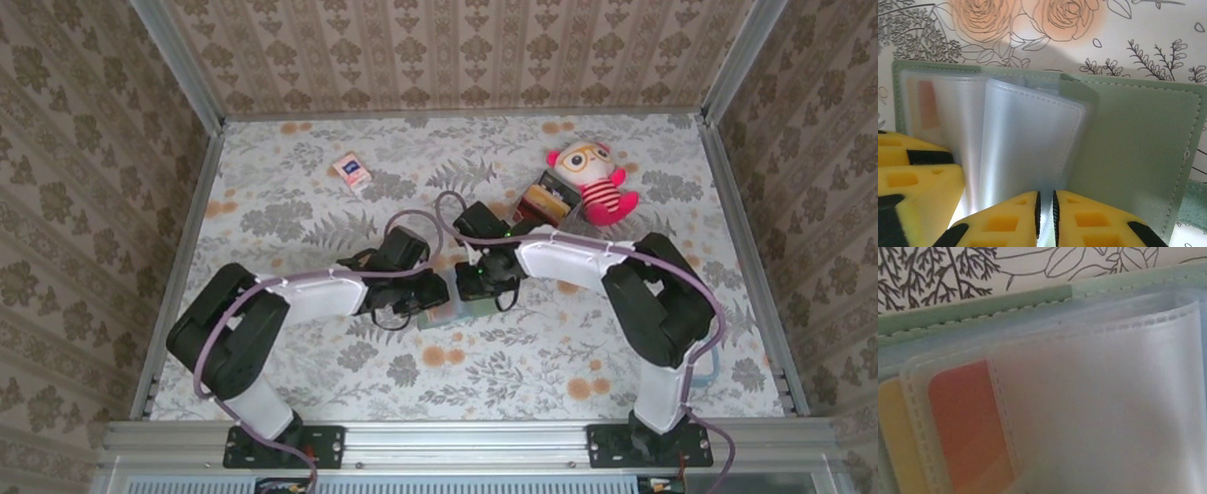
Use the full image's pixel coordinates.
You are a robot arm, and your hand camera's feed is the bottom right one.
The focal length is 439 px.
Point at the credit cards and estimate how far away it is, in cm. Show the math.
Location: (969, 440)
Edge pixels: (941, 446), (1003, 432)
Apparent size = sqrt((1003 - 941)^2 + (446 - 432)^2) = 64 px
True size ≈ 1.1 cm
Distance = focal length * true size / apparent size = 439 * 1.1 / 64 = 7.5 cm
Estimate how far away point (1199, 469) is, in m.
0.10
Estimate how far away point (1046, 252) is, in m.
0.09
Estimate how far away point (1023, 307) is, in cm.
8.7
